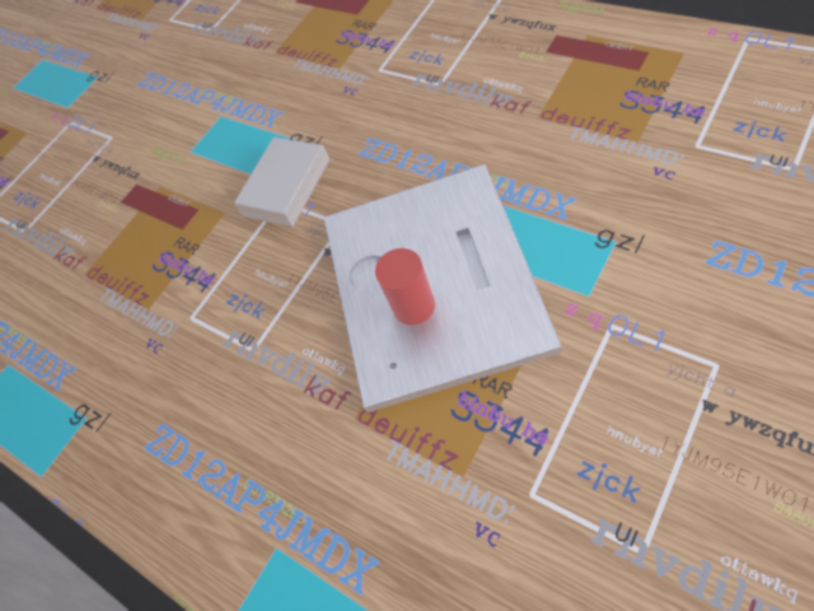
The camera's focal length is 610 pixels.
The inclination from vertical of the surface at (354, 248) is 90°.
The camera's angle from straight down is 32°.
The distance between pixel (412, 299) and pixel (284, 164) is 18.0 centimeters.
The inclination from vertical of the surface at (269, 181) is 90°.
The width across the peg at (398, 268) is 2.8 centimeters.
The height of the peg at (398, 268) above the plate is 4.5 centimeters.
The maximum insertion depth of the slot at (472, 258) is 0.6 centimeters.
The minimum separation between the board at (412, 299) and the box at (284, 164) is 2.6 centimeters.
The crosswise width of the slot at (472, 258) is 0.9 centimeters.
